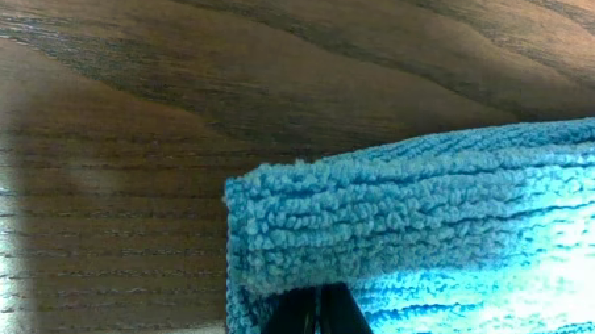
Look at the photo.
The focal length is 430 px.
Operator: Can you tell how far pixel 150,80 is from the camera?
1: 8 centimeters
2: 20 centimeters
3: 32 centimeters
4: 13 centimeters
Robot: 1
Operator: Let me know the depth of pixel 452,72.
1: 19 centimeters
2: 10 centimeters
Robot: 2
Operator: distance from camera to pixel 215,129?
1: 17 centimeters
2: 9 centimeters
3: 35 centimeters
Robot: 2
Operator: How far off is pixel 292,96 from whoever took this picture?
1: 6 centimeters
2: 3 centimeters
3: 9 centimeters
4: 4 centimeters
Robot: 3
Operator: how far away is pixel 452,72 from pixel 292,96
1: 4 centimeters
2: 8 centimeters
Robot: 1
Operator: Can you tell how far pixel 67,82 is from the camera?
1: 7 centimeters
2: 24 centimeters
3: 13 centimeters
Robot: 1
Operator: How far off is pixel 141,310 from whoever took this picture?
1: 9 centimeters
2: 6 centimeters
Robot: 1
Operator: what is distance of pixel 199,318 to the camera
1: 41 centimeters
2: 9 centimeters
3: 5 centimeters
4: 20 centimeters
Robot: 2
